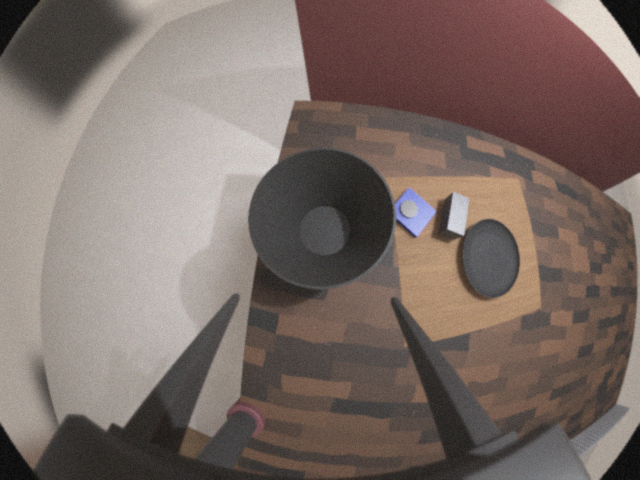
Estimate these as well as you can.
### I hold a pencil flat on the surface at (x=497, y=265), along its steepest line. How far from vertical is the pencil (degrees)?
90

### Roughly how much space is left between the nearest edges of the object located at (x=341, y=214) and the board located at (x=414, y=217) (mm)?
71

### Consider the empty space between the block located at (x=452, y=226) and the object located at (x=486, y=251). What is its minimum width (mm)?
18

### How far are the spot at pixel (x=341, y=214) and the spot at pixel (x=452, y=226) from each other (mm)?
235

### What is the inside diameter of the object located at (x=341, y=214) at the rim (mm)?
229

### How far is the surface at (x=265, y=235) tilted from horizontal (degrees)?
63

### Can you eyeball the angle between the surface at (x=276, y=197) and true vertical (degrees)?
27

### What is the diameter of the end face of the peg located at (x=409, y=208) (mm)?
39

